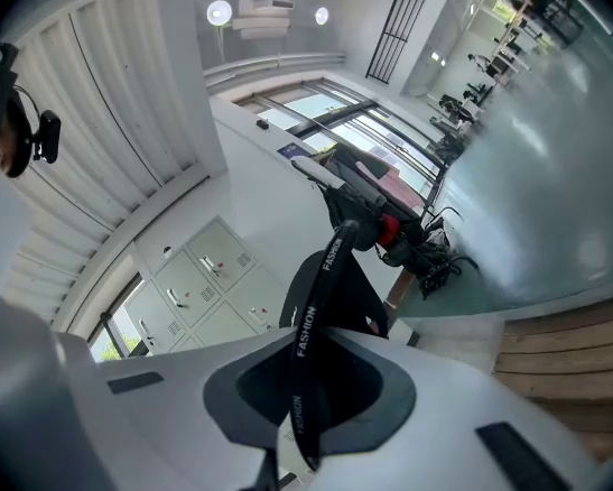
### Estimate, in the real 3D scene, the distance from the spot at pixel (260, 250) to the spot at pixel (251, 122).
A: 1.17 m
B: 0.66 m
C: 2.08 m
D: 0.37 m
C

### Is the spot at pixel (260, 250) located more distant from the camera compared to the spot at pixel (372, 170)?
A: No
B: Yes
B

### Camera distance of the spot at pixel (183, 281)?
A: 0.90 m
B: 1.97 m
A

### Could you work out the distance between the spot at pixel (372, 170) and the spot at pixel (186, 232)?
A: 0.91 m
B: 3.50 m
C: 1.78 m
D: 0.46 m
C

